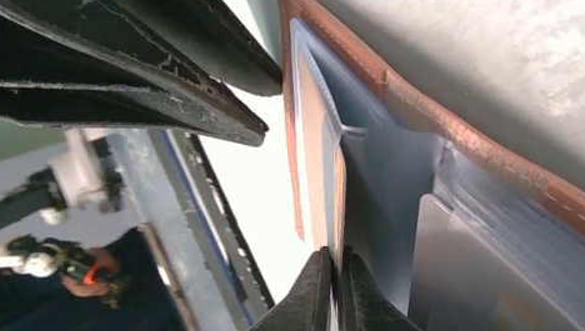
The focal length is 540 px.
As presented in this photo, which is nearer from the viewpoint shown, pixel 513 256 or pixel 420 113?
pixel 513 256

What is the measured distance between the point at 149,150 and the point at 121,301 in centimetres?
57.6

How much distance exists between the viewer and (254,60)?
0.171m

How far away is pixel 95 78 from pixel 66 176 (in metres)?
0.978

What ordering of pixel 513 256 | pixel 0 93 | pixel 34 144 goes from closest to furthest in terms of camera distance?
1. pixel 513 256
2. pixel 0 93
3. pixel 34 144

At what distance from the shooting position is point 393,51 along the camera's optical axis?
0.124 m

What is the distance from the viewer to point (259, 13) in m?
0.184

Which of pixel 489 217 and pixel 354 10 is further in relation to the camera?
pixel 354 10

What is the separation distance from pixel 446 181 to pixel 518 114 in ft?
0.062

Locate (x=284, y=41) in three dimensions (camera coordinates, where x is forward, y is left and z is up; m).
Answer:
(0.169, 0.002, 0.038)

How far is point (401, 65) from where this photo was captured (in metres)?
0.123

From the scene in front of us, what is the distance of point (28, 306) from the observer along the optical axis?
3.255ft

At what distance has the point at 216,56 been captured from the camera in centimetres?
17.3

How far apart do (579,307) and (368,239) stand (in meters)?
0.061

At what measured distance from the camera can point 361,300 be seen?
0.104m

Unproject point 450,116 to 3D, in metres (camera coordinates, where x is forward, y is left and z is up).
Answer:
(0.107, -0.032, 0.010)

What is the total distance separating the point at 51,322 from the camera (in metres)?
0.948

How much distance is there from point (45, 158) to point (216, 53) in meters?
1.969

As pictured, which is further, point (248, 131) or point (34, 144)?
point (34, 144)

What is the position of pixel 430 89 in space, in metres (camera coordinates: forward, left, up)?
(0.116, -0.030, 0.017)

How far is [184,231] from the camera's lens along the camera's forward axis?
1.577 feet

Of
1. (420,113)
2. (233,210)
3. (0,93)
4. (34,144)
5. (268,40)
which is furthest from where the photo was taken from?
(34,144)

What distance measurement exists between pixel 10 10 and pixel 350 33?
7.4cm
